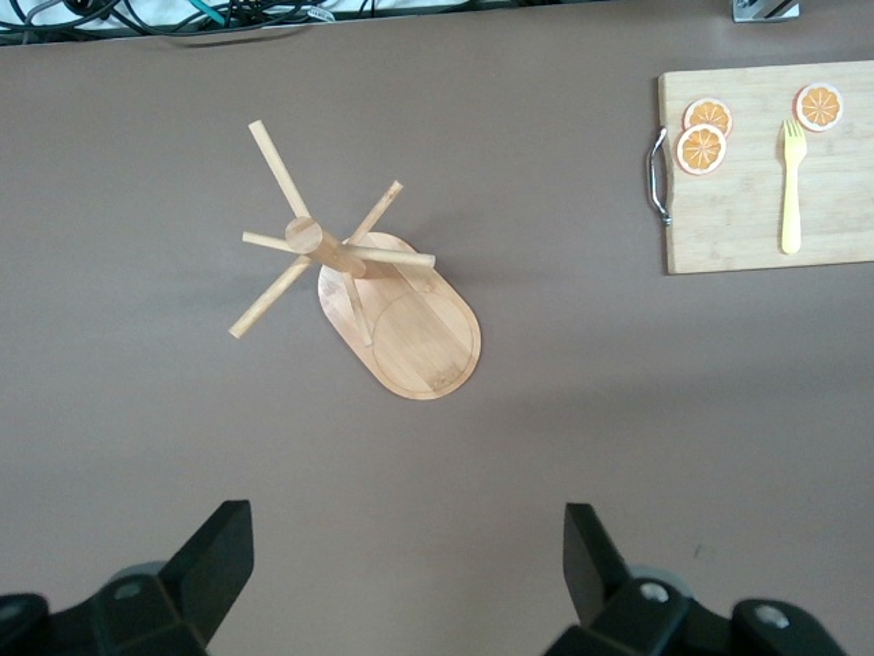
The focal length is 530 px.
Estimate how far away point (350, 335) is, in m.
0.628
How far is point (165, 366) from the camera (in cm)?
62.5
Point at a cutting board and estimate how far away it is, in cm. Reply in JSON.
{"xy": [727, 211], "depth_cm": 63.2}
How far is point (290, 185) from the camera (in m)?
0.373
